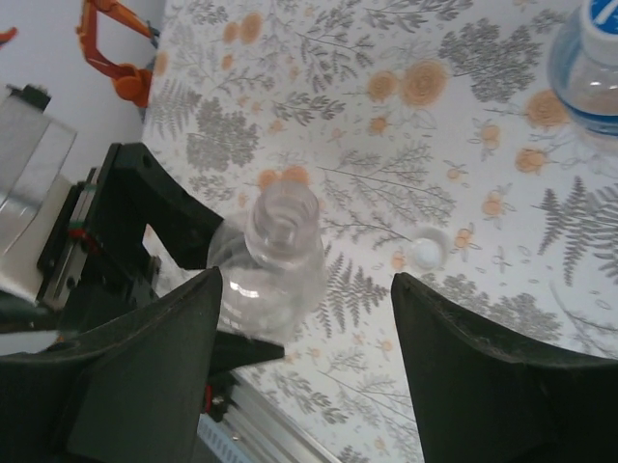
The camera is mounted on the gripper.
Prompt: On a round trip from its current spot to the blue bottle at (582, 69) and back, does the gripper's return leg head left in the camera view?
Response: Yes

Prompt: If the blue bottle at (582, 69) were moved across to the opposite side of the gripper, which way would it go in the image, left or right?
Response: Left

